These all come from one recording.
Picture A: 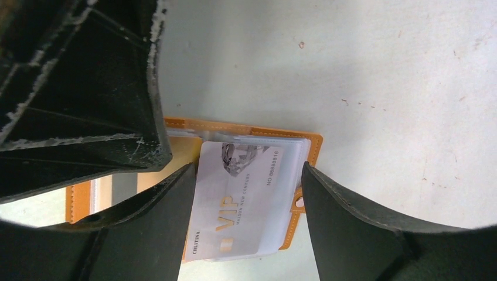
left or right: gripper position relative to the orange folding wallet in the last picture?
right

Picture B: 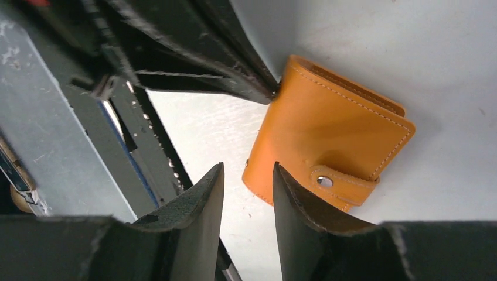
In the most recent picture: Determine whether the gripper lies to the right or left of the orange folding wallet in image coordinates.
left

